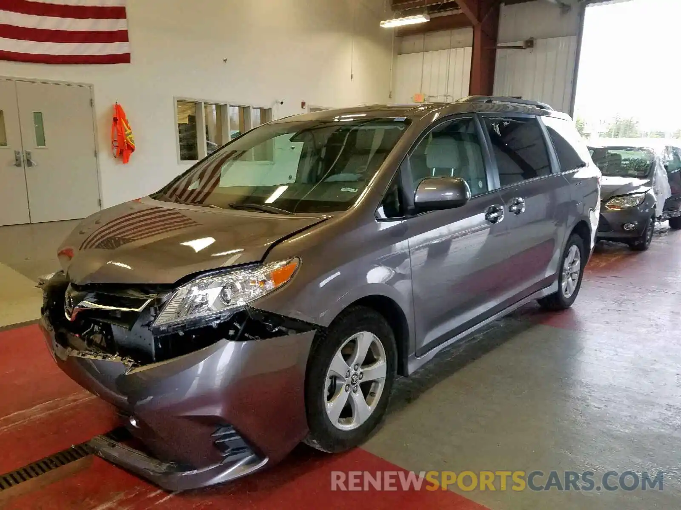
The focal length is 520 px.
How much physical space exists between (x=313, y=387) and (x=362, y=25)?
14.3 m

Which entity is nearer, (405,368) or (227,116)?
(405,368)

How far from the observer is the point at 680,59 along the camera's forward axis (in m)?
11.5

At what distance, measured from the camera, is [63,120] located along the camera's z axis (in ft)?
29.5

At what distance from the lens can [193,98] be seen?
422 inches

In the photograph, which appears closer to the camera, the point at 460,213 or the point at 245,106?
the point at 460,213

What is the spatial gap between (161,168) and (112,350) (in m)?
9.20

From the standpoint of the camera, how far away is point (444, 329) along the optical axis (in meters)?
2.81

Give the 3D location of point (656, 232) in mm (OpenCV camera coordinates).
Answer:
(5551, -392, 9117)

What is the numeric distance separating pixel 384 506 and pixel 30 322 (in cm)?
332

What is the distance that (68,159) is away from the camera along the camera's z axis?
9.16 metres

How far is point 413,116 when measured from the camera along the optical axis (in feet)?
9.12

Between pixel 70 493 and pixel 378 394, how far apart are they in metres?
1.35

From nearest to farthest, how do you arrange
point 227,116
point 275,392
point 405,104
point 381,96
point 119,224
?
point 275,392, point 119,224, point 405,104, point 227,116, point 381,96

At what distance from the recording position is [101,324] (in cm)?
200

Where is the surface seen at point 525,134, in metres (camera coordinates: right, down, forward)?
(1.28, -0.83, 3.60)

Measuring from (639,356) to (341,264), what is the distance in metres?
2.56

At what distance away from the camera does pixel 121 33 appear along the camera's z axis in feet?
30.5

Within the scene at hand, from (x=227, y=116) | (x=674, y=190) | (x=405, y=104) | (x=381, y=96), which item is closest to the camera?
(x=405, y=104)

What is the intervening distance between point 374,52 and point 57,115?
922 centimetres

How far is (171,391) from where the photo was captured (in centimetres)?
177

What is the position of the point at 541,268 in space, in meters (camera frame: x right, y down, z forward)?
(1.45, 0.10, 3.76)

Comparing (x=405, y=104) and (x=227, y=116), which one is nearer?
(x=405, y=104)
